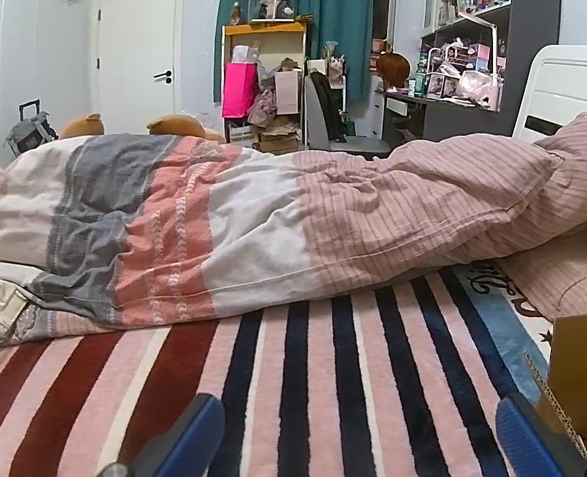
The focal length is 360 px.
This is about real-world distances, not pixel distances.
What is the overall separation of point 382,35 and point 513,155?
256.1cm

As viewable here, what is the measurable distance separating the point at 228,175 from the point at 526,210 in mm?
516

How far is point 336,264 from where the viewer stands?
0.524 m

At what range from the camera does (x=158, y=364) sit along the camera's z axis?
0.435m

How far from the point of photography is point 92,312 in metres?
0.496

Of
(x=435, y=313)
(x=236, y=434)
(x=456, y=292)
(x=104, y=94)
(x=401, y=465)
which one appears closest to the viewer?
(x=401, y=465)

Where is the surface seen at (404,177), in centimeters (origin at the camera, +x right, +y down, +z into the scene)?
(17.8, -10.4, 57.1)

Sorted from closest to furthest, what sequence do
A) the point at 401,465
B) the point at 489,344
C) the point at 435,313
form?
the point at 401,465 < the point at 489,344 < the point at 435,313

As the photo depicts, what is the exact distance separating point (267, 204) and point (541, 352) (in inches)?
18.42

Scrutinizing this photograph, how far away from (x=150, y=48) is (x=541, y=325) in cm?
323.8

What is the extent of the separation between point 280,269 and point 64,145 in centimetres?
51.8

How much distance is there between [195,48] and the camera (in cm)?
261.8

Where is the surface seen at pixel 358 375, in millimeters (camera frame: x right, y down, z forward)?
(76, 164, 411)

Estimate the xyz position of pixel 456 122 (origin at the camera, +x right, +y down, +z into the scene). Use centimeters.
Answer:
(63.0, -49.2, 131.6)

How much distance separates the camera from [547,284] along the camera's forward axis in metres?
0.490

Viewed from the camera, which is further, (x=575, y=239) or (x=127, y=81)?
(x=127, y=81)

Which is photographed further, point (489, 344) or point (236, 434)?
point (489, 344)

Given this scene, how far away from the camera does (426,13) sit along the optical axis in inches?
88.93

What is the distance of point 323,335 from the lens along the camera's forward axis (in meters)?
0.488

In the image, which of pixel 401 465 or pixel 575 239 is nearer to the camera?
pixel 401 465

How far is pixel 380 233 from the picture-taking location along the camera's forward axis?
20.41 inches

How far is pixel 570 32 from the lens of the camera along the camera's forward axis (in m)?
0.983

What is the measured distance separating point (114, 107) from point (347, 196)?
3.064 metres
